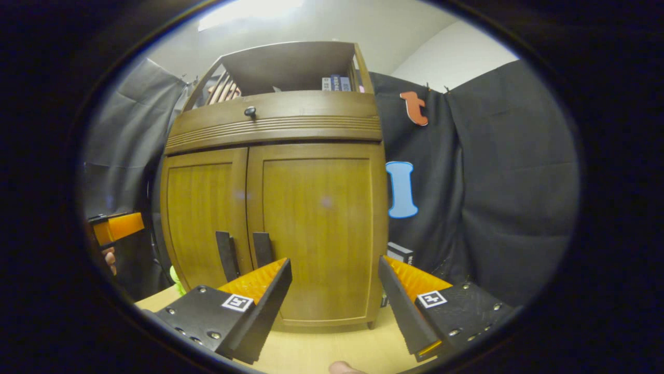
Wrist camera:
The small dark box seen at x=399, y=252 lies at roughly 52.5 cm from the camera.
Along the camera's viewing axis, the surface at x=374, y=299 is 31.7 cm out.
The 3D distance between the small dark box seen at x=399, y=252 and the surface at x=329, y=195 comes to 40.1 cm.
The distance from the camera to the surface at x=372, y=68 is 184.4 cm.
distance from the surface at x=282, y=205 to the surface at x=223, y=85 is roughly 72.0 cm
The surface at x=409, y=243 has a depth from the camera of 76.8 cm.
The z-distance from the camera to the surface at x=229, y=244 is 25.5 cm.
